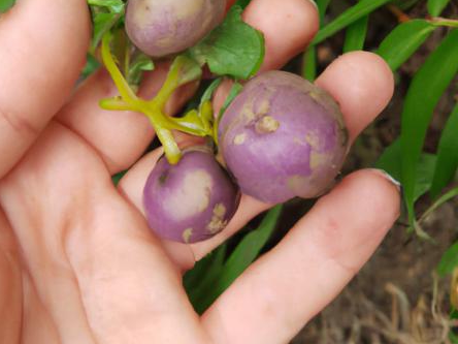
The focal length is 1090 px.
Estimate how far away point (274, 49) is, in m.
0.25
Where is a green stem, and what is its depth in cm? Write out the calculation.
Location: (158, 101)
Edges: (101, 52), (210, 135)
Apparent size = √((210 - 101)² + (135 - 52)²) = 137 px
Actual size ≈ 3.0 cm
Distance from the camera = focal length × actual size / apparent size = 1090 × 3.0 / 137 = 23.9 cm
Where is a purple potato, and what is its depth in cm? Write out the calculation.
Location: (283, 137)
Edges: (250, 81), (316, 195)
Apparent size = √((316 - 250)² + (195 - 81)²) = 132 px
Actual size ≈ 2.6 cm
Distance from the camera = focal length × actual size / apparent size = 1090 × 2.6 / 132 = 21.5 cm
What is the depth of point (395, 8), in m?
0.29
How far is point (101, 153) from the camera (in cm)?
26.0
